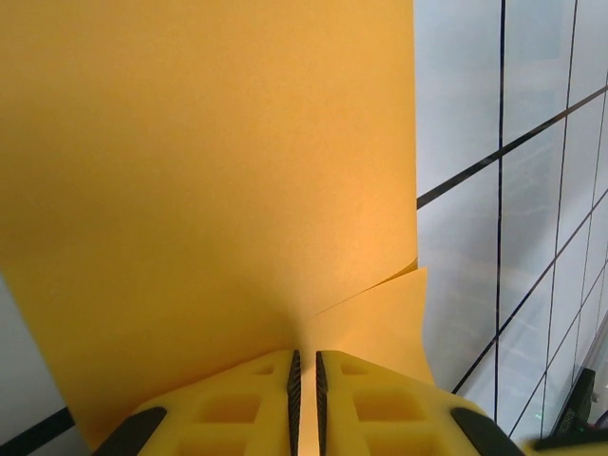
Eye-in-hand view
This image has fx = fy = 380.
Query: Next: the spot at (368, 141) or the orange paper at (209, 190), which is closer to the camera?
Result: orange paper at (209, 190)
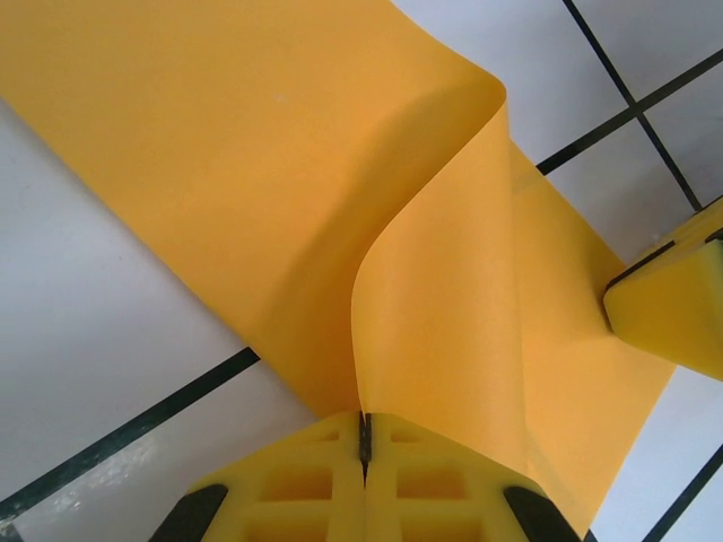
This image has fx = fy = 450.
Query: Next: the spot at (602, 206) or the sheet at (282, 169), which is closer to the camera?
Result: sheet at (282, 169)
